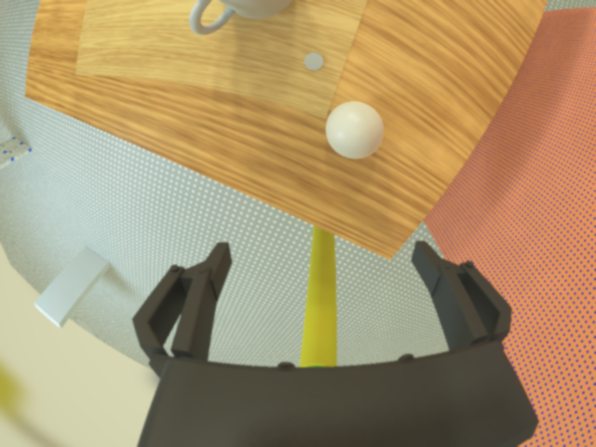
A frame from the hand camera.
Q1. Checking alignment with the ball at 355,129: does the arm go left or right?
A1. For the ball at 355,129, it's right.

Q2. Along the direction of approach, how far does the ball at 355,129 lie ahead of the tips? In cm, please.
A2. About 10.3 centimeters along the axis.

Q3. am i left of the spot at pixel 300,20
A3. No.

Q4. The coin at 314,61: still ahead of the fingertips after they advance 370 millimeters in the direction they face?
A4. No.

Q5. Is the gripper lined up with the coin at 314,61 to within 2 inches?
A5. No.

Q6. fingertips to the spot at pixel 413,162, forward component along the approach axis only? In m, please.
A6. 0.155 meters or so.

